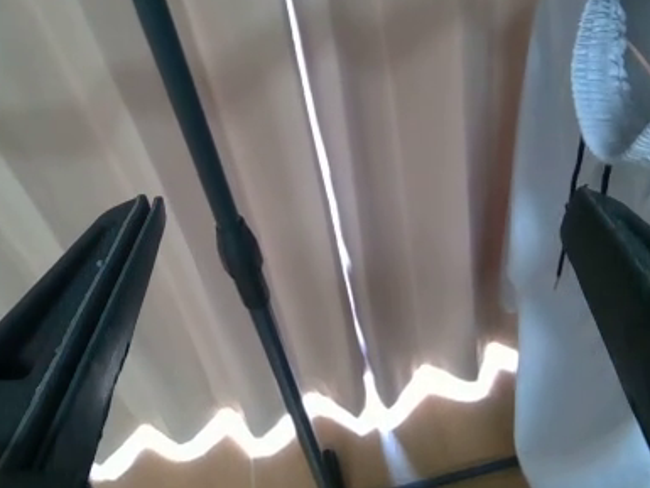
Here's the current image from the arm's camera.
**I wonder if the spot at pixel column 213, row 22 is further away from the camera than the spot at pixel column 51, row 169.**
No.

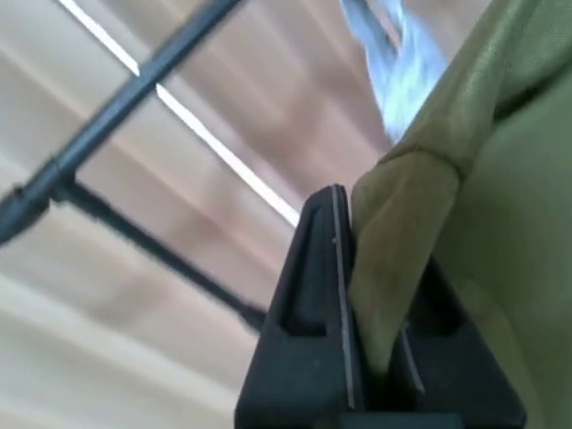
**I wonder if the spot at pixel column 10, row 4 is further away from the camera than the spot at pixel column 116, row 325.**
No.

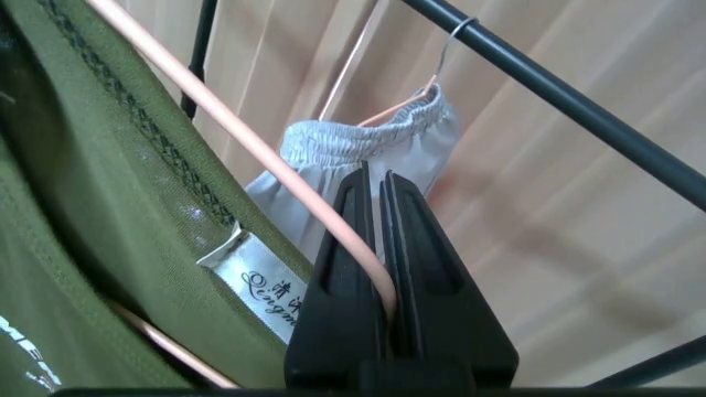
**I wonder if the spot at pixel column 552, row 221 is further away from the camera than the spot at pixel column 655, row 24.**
Yes.

